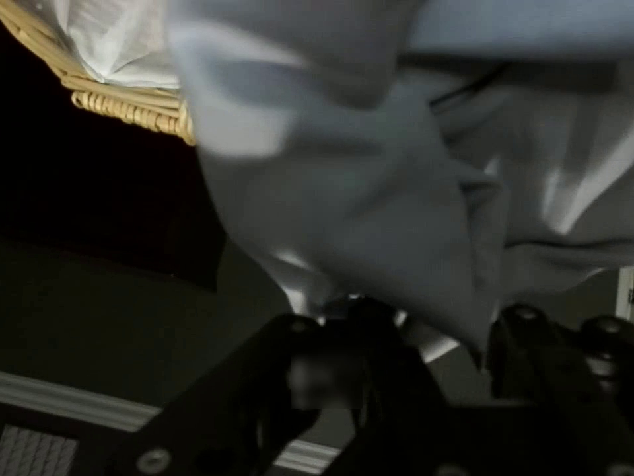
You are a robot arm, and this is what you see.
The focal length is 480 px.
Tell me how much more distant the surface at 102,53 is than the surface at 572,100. Depth-wise, the surface at 102,53 exceeds the surface at 572,100 by 164 mm.
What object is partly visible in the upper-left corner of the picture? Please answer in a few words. A lined wicker basket
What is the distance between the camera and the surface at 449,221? The surface at 449,221 lies at roughly 133 mm from the camera.
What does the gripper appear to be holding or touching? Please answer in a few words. A piece of grey fabric
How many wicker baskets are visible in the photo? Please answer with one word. One
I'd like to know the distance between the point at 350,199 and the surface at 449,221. The point at 350,199 and the surface at 449,221 sit about 29 mm from each other.
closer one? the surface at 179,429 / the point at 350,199 Between the surface at 179,429 and the point at 350,199, the one that comes first in depth is the surface at 179,429.
